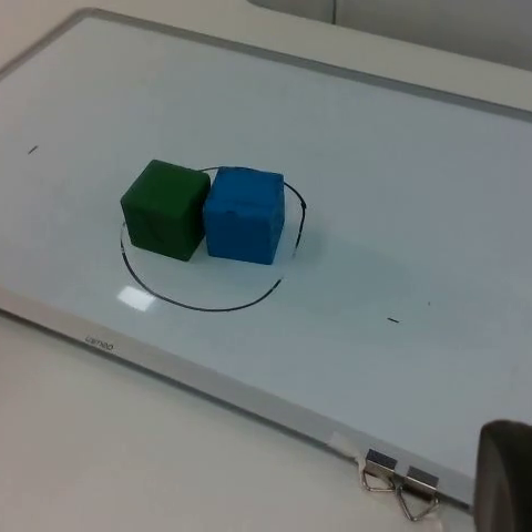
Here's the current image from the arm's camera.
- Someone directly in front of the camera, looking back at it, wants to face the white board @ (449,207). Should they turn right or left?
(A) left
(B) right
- (A) left
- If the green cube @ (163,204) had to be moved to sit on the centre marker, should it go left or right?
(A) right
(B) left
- (A) right
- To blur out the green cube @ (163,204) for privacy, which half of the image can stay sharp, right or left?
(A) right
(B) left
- (A) right
